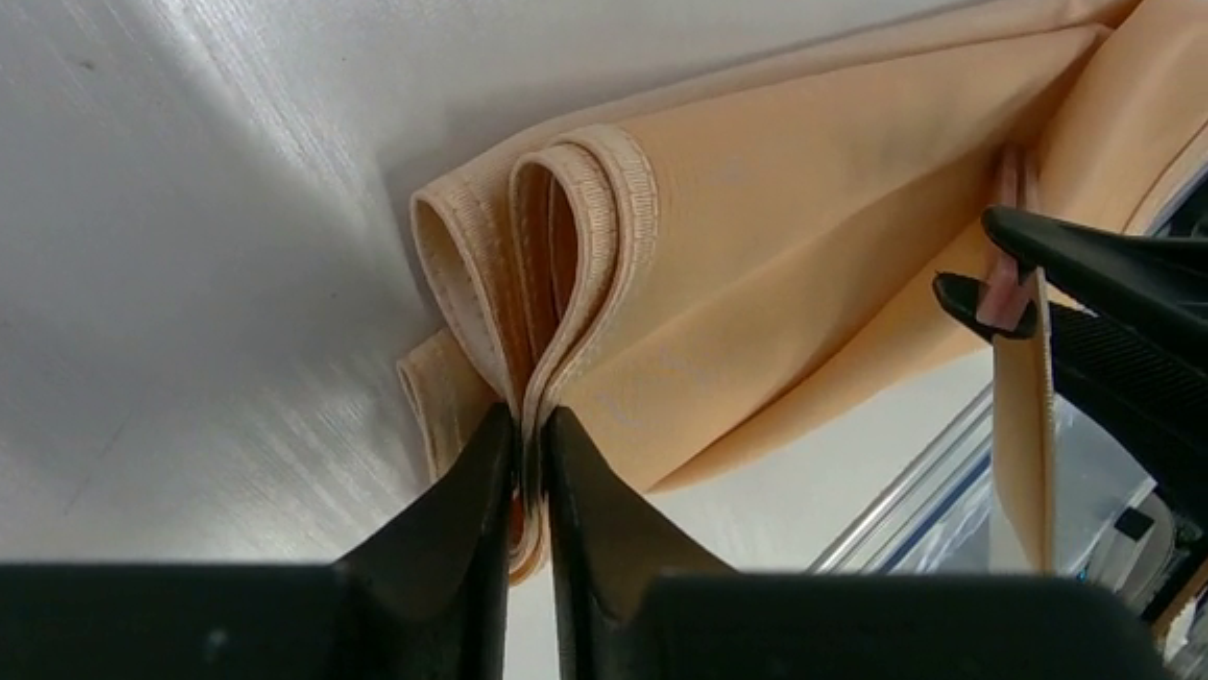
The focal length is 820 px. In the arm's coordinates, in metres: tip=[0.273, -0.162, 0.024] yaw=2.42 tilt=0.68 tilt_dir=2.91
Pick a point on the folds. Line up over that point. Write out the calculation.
Folds: pixel (564, 236)
Spot straight below the gripper: (498, 398)
Error right in the picture ≈ 0.010 m
Error up in the picture ≈ 0.034 m
Picture right, in the arm's axes = (cos(yaw), sin(yaw)) = (cos(2.42), sin(2.42)) = (-0.751, 0.661)
Picture up, in the arm's axes = (-sin(yaw), cos(yaw)) = (-0.661, -0.751)
Move = error right * picture right + error up * picture up = 0.010 * (-0.751, 0.661) + 0.034 * (-0.661, -0.751) = (-0.030, -0.019) m
Goal = tip + move = (0.273, -0.162) + (-0.030, -0.019) = (0.243, -0.181) m
Length of the move = sqrt((-0.030)^2 + (-0.019)^2) = 0.036 m
Lined up before moving (within 0.02 m)? 0.036 >= 0.02, so no
